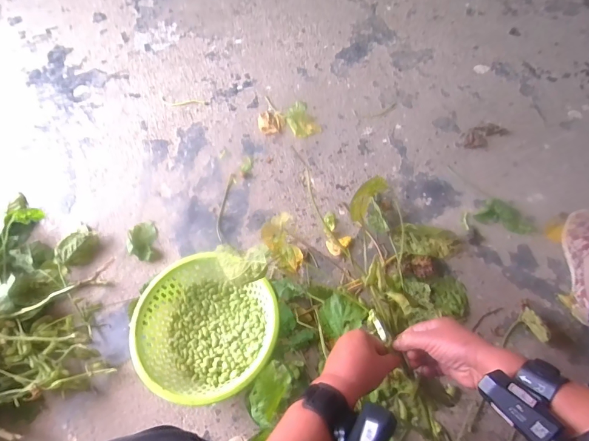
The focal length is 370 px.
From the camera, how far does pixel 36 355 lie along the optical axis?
2.454ft

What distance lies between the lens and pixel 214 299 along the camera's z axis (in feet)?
2.65

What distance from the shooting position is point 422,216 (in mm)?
892

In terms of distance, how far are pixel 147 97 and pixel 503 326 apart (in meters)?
1.15

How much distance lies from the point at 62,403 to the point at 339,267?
635 millimetres

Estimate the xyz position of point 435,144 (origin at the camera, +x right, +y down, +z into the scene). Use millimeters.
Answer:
(380, -205, 994)

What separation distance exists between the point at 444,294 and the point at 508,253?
186mm

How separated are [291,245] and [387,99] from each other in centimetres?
54.2

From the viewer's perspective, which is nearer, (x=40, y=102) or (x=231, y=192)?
(x=231, y=192)

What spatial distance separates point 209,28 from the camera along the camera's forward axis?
4.282ft

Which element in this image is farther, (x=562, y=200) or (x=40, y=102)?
(x=40, y=102)

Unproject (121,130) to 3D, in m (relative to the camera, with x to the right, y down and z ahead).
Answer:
(-0.518, -0.270, 1.109)

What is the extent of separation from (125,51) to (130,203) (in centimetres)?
63.1

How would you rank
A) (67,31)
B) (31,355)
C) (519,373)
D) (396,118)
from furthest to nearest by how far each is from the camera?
1. (67,31)
2. (396,118)
3. (31,355)
4. (519,373)

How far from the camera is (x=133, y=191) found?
1.00 m

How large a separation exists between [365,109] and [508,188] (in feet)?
1.42

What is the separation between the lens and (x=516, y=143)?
98.3 centimetres

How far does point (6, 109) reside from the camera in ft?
3.84

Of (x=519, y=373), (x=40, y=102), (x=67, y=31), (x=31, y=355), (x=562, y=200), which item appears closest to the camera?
(x=519, y=373)

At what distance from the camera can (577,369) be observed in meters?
0.69

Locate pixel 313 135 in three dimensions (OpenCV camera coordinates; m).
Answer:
(0.055, -0.237, 1.038)

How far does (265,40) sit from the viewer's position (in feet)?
4.11

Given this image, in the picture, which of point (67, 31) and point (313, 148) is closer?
point (313, 148)
